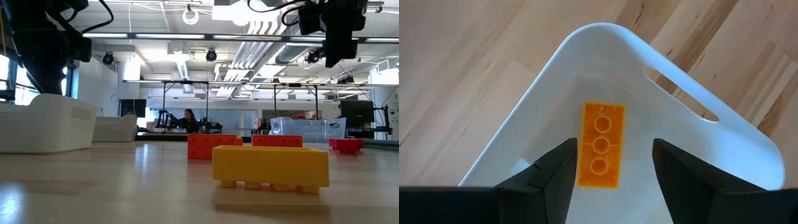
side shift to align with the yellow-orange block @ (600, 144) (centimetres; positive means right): -1
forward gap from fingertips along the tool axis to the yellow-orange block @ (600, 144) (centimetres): 3
